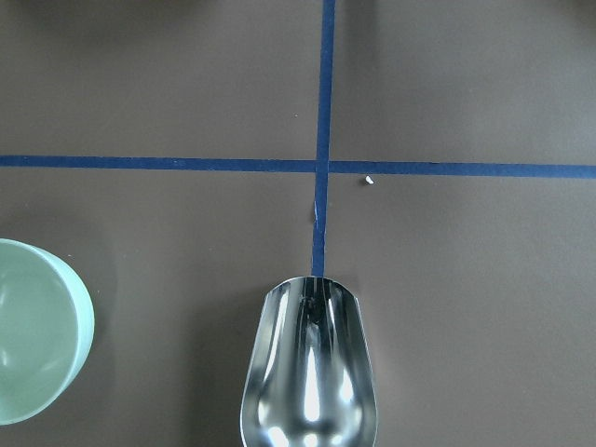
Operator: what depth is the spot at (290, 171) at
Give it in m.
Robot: 0.354m
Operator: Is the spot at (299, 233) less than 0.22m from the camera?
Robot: no
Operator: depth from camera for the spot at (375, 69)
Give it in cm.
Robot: 35.0cm
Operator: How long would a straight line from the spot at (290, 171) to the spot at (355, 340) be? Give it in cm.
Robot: 14.3cm
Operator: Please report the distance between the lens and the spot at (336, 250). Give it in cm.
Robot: 34.7cm
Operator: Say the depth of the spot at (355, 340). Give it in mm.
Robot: 325mm
